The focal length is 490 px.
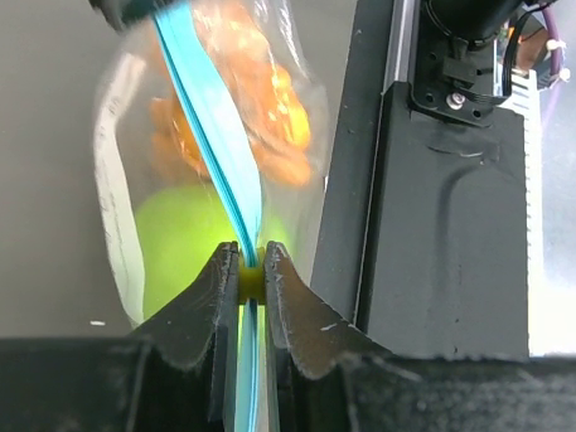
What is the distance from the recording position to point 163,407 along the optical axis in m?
0.05

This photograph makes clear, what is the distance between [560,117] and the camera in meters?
0.43

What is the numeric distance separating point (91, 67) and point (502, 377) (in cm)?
33.2

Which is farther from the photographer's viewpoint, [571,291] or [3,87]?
[571,291]

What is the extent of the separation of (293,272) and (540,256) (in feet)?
1.03

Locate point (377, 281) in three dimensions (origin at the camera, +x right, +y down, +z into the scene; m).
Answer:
(0.058, 0.043, 0.330)

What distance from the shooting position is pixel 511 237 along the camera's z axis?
37.1 centimetres

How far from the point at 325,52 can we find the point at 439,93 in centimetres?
9.3

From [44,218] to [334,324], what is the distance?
24.1 centimetres

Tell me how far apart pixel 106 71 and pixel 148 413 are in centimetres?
31.4

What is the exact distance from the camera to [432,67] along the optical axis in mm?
388

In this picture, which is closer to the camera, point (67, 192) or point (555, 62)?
point (67, 192)

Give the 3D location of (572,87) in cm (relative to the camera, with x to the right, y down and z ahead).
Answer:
(24.8, -11.3, 44.3)

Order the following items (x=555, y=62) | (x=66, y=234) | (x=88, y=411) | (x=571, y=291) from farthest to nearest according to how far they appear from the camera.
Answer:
1. (x=555, y=62)
2. (x=571, y=291)
3. (x=66, y=234)
4. (x=88, y=411)

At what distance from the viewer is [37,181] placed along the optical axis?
28.0 centimetres

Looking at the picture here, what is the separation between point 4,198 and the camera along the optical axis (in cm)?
27.2

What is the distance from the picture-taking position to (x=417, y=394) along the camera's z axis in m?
0.03

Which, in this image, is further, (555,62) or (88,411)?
(555,62)

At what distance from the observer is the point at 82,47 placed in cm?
31.4

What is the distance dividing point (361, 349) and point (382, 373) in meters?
0.04

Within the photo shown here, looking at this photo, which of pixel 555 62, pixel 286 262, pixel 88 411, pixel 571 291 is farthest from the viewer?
pixel 555 62

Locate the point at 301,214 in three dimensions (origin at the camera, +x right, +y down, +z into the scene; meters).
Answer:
(0.009, -0.001, 0.329)

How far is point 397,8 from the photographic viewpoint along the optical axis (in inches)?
16.47
